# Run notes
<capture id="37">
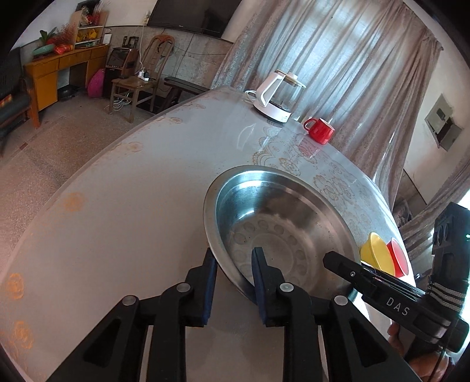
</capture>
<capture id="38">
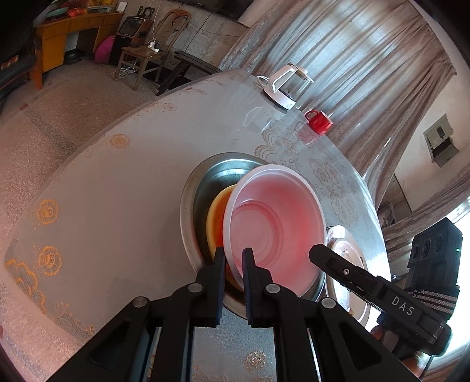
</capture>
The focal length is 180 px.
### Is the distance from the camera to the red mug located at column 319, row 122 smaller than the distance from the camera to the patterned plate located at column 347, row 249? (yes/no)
No.

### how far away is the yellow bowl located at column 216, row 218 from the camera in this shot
143 mm.

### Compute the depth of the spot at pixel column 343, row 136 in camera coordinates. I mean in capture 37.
1482 mm.

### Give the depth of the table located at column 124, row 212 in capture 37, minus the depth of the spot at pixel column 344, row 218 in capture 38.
-254 mm.

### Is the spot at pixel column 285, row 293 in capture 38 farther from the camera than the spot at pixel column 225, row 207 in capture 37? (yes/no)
No.

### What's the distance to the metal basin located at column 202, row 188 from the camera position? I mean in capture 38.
147 mm.

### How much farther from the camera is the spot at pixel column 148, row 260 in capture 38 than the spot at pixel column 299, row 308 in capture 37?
79 mm.

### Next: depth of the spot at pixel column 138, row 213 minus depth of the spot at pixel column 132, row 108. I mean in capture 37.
-1262 mm.

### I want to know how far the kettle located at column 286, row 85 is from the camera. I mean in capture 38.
510 mm.

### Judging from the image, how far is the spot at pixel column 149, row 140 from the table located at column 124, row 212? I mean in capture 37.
137 mm.

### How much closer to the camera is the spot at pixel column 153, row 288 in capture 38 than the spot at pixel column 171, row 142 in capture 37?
129 mm.

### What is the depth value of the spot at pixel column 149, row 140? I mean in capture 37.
245 mm.

